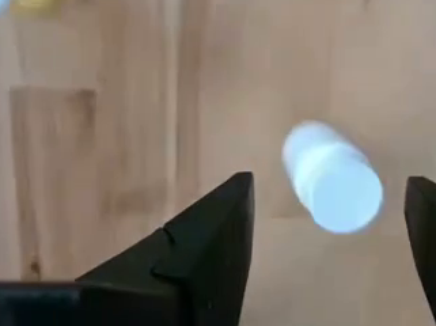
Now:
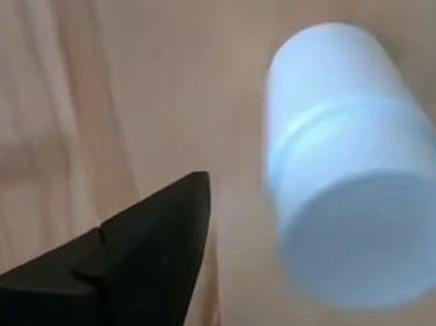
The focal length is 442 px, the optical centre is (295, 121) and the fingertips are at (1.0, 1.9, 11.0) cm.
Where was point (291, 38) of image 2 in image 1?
[294, 131]
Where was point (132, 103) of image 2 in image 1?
[209, 165]
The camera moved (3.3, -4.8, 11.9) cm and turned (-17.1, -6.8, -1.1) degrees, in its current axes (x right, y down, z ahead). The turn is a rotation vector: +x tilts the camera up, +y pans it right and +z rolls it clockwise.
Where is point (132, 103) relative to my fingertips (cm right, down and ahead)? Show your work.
In image 1: (209, 165)
Lens distortion: small
Corrected for the turn = (209, 165) rotated by (17.1, 6.8, 1.1) degrees = (262, 31)
Parallax in x = 262 − 132 = 130 px
Pixels from centre = 262 − 295 = -33 px
Depth = (focal length × move right − pixels from centre × move ahead) ÷ parallax = (442 × 3.3 − (-33) × 11.9) ÷ 130 = (1458.6 − (-392.7)) ÷ 130 = 1851.3 ÷ 130 = 14.2 cm
Right of the camera = (x − centre x) × depth ÷ focal length = (132 − 295) × 14.2 ÷ 442 = -5.2 cm
Down from the camera = (y − centre y) × depth ÷ focal length = (103 − 121) × 14.2 ÷ 442 = -0.6 cm
From the fingertips = (right, down, depth) − fingertips = (-5.2, -0.6, 14.2) − (1.0, 1.9, 11.0) = (-6.2, -2.5, 3.2) cm
Is that point where the fingertips would close? no
